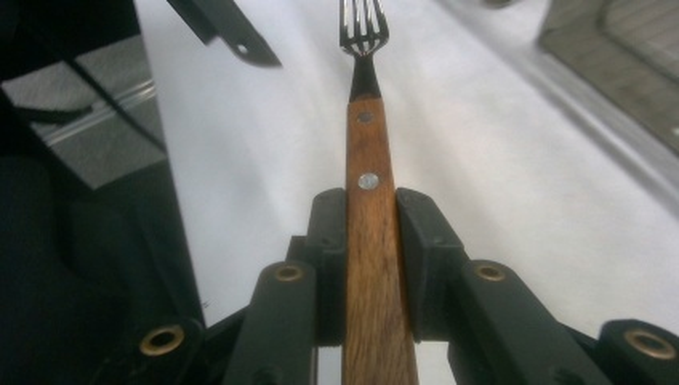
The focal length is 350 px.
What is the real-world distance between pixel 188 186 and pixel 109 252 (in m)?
0.086

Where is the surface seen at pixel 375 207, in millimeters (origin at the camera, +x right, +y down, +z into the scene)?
(9, 4, 87)

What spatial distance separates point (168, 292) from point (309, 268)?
192 mm

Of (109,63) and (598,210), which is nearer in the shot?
(598,210)

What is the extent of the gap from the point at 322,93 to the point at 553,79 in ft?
0.452

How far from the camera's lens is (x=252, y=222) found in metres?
0.190

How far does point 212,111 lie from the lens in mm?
233

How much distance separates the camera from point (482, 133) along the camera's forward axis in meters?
0.193

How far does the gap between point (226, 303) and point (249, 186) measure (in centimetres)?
6.5

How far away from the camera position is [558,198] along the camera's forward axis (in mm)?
170

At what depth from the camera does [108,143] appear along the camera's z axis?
3.668 feet

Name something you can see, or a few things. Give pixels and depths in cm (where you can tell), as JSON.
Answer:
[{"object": "wooden handle", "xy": [372, 241], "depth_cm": 8.0}, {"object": "tines", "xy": [364, 28]}]

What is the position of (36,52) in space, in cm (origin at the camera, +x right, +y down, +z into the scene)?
(-99.7, -46.2, 113.9)

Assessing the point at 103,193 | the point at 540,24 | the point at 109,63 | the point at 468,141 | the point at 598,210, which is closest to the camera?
the point at 598,210

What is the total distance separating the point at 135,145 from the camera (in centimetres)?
109.8

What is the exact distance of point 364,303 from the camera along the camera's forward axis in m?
0.071

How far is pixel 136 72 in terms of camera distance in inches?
48.73

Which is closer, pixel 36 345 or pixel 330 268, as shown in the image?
pixel 330 268
